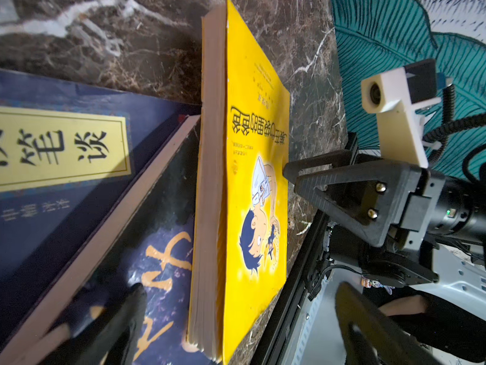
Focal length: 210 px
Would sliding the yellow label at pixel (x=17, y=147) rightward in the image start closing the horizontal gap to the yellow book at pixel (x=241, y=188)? yes
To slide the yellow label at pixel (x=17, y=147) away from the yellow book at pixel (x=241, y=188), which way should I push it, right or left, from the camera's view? left
